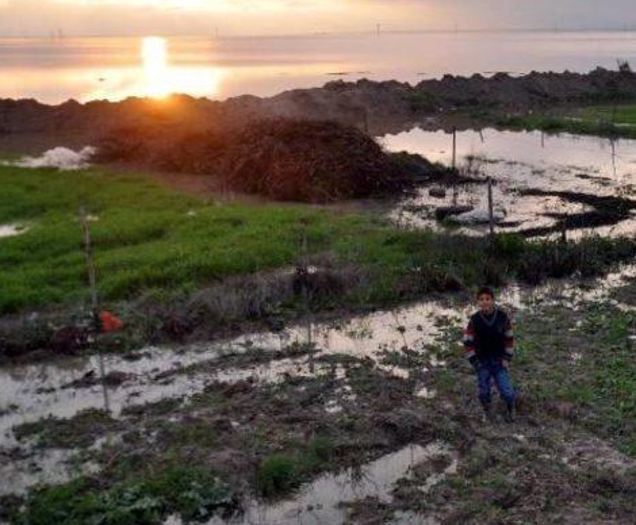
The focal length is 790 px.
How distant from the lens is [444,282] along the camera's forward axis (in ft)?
50.2

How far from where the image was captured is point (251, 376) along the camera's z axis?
452 inches

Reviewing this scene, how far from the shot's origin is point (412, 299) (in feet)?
49.0

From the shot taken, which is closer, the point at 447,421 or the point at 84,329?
the point at 447,421

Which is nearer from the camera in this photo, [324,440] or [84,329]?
[324,440]

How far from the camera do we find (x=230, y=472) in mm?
8799

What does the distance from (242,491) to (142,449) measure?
1575 millimetres

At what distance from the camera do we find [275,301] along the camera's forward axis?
14.5 m

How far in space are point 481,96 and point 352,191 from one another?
3140cm

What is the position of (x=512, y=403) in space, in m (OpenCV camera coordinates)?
(2.41, 1.75, 9.65)

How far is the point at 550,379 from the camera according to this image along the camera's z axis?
10763 millimetres

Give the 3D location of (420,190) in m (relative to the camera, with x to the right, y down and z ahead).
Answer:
(3.34, -2.36, 25.67)

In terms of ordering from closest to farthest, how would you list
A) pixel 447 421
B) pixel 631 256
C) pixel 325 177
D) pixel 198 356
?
pixel 447 421 < pixel 198 356 < pixel 631 256 < pixel 325 177

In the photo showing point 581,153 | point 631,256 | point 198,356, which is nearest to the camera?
point 198,356

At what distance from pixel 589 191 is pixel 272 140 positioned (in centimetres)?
1044

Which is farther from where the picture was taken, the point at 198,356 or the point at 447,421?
the point at 198,356

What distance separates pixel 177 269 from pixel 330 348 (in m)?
4.41

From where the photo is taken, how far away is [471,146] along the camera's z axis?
36.1 meters

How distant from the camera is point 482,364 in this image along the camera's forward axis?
32.2 ft

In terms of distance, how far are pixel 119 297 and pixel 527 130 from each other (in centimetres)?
3169

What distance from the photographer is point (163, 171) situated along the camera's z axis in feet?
98.6

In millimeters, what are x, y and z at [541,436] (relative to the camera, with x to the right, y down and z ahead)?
(2661, 2067, 9228)

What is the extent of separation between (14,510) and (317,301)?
7.41 m
